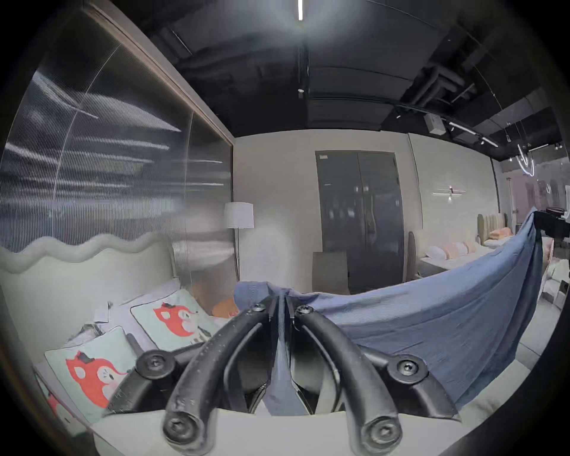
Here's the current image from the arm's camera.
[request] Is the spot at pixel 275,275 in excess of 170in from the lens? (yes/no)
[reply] no
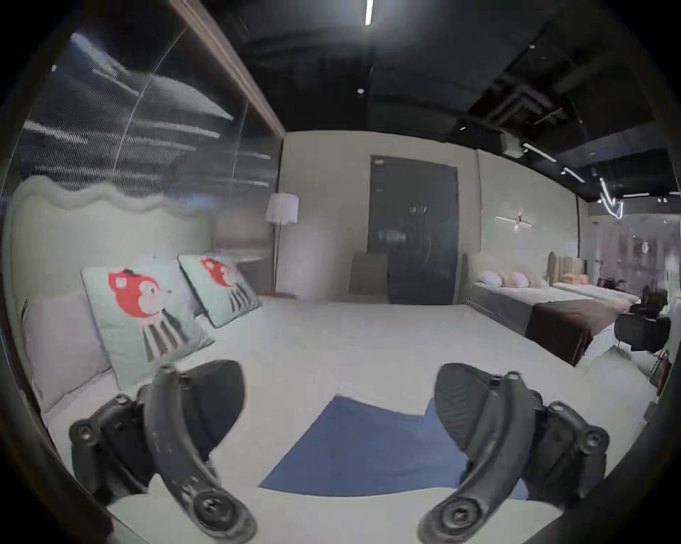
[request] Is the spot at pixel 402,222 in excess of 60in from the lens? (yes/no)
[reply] yes
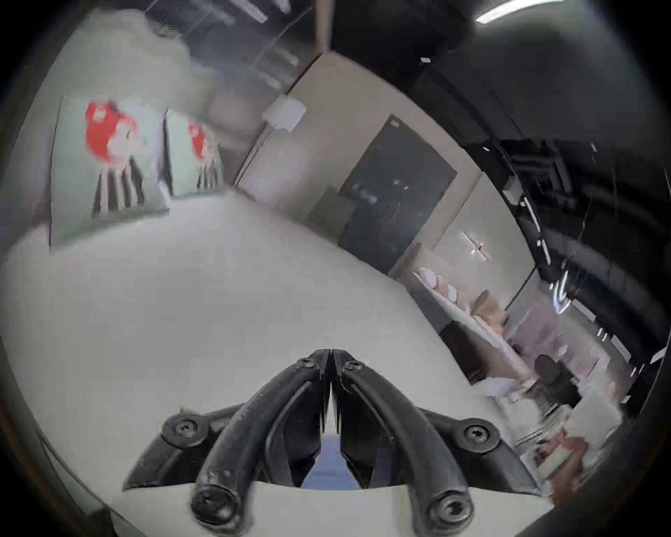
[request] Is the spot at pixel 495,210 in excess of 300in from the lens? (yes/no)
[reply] no
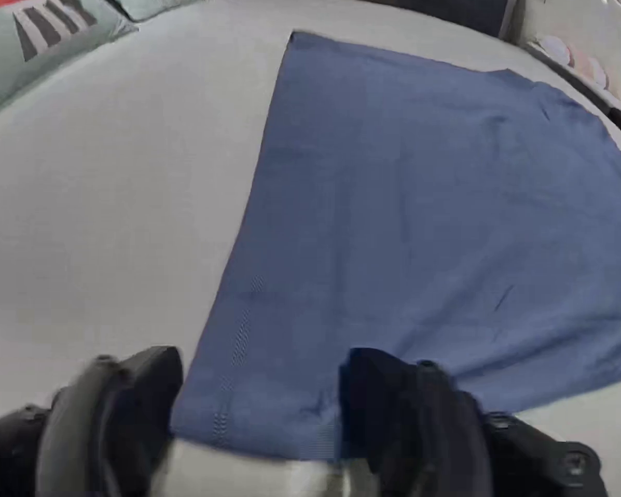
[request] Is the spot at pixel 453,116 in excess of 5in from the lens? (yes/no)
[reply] yes
